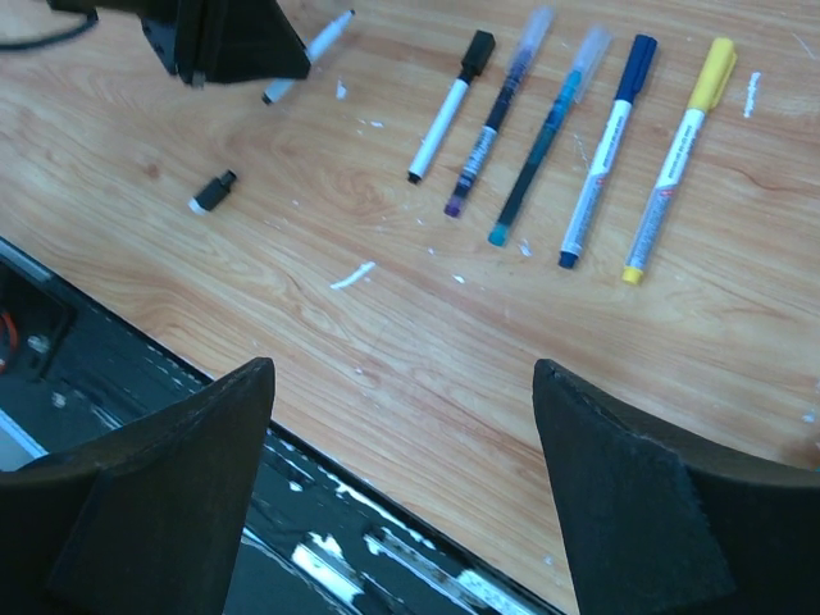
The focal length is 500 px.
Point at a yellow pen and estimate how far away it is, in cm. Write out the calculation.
Location: (721, 58)
Endpoints: (628, 282), (729, 40)
Size in pixels = sqrt((729 - 628)^2 + (282 - 40)^2) = 262 px
Physical size ≈ 14.1 cm
Depth = focal length * physical size / size in pixels = 500 * 14.1 / 262 = 26.9 cm
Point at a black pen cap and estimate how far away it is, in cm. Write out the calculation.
Location: (482, 45)
Endpoints: (465, 79), (489, 32)
Size in pixels = sqrt((489 - 465)^2 + (79 - 32)^2) = 53 px
Physical size ≈ 3.2 cm
Depth = focal length * physical size / size in pixels = 500 * 3.2 / 53 = 30.2 cm
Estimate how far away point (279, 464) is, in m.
0.328
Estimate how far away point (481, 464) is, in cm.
28.5
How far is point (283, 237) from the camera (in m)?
0.352
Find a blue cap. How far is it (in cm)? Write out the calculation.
Location: (645, 45)
Endpoints: (626, 100), (648, 36)
Size in pixels = sqrt((648 - 626)^2 + (100 - 36)^2) = 68 px
Physical size ≈ 3.9 cm
Depth = focal length * physical size / size in pixels = 500 * 3.9 / 68 = 28.7 cm
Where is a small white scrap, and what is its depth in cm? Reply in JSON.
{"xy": [365, 268], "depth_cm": 32.7}
